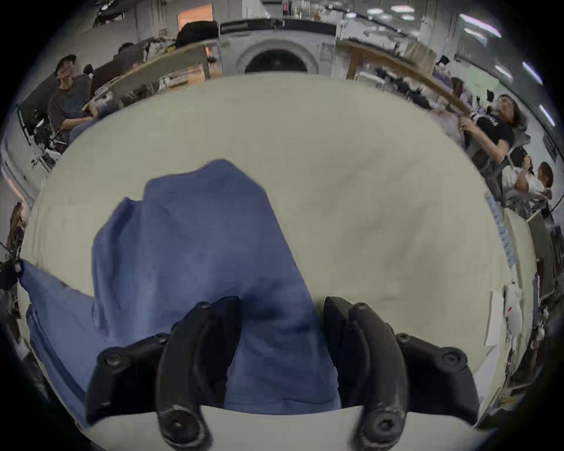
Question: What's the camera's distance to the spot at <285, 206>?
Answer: 147 mm

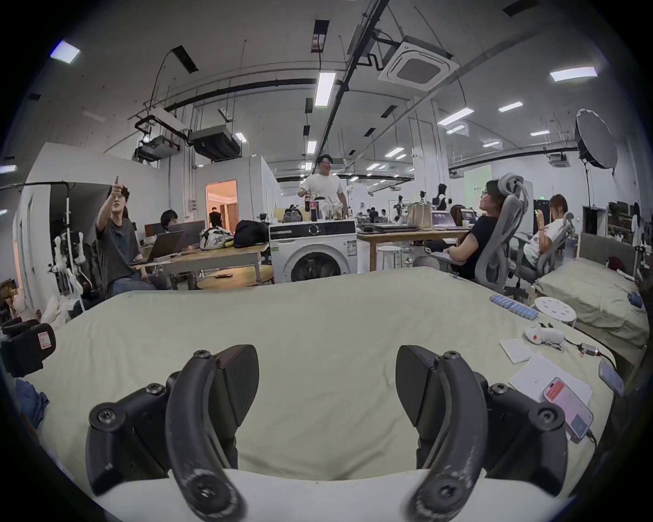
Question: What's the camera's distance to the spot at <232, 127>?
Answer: 5569 mm

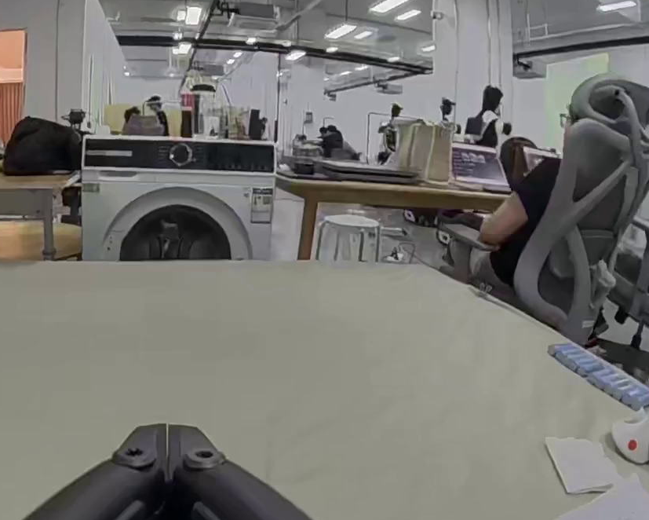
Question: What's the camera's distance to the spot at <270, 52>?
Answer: 7809 mm

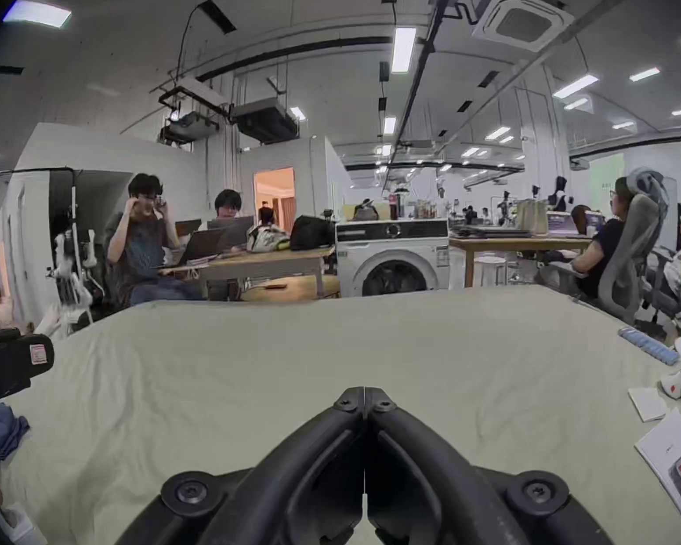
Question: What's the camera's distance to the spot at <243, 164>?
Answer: 5930 mm

